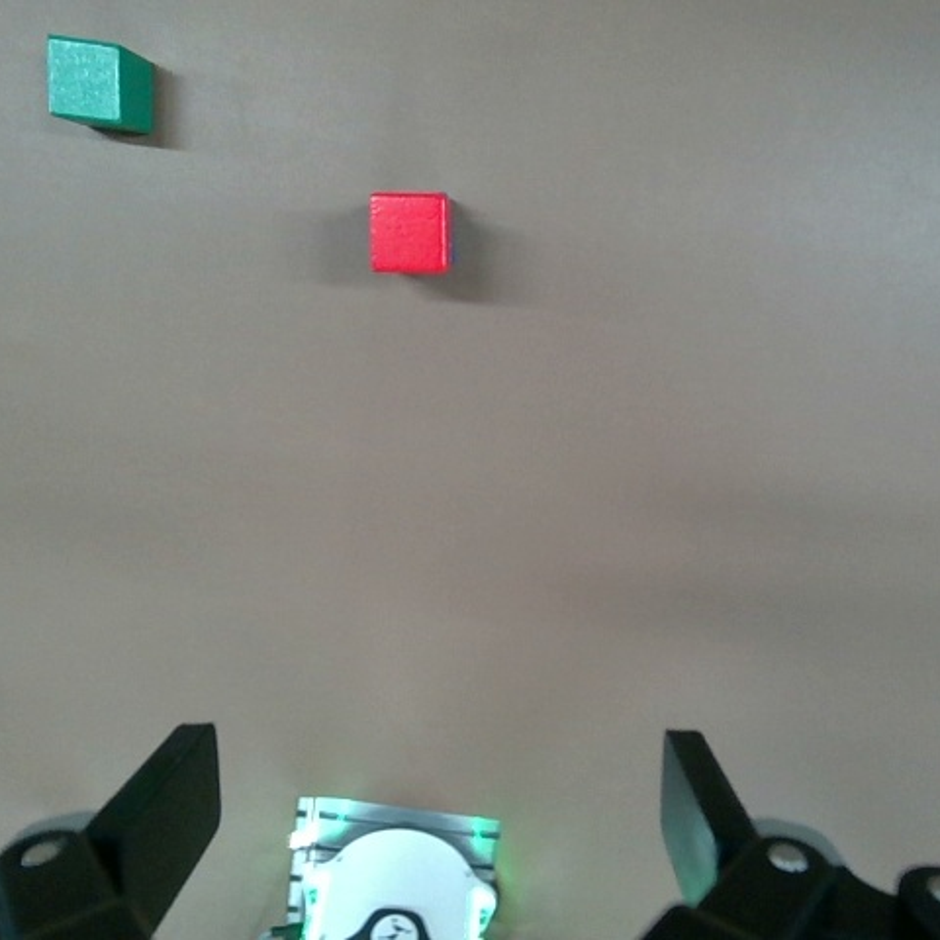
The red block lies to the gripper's left.
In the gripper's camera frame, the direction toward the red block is up.
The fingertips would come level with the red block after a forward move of 14.8 inches.
